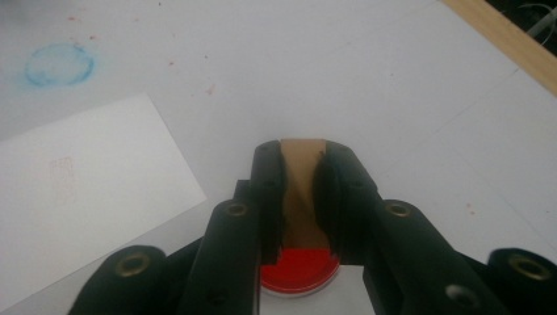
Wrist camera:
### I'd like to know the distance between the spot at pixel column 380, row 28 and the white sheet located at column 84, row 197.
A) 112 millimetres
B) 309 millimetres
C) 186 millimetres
B

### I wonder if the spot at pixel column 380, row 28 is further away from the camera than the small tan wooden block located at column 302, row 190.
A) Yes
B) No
A

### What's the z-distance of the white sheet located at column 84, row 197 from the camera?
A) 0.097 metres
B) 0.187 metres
B

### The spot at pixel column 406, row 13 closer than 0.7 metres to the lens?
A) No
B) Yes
B

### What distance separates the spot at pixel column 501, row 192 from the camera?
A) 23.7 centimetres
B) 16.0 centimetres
A

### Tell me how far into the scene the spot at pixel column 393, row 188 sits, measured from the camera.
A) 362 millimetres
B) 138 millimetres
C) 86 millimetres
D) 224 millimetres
D

